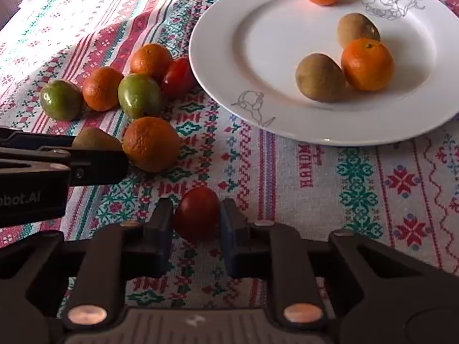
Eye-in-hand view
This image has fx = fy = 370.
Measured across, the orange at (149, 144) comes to 2.9 cm.
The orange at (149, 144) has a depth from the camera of 19.1 cm.
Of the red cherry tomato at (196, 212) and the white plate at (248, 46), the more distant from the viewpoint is the white plate.
